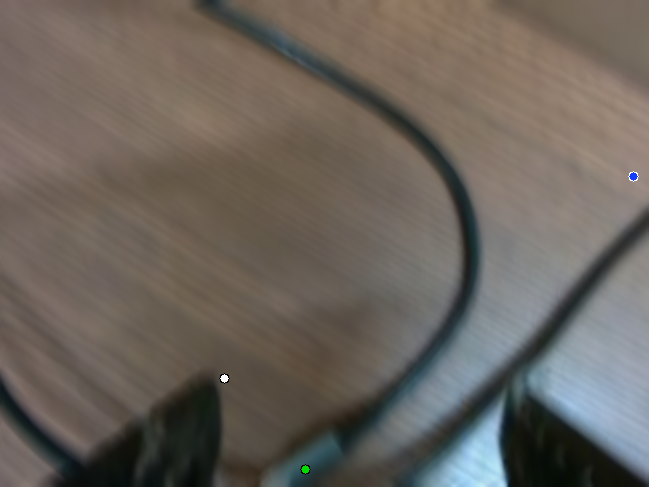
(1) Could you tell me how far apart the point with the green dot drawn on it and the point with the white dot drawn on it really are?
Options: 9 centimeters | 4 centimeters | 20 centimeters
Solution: 4 centimeters
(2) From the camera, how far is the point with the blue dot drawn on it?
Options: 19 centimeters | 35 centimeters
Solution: 19 centimeters
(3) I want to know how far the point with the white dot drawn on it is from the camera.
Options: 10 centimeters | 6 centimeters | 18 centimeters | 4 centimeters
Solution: 18 centimeters
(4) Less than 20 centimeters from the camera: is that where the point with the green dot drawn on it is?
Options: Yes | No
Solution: Yes
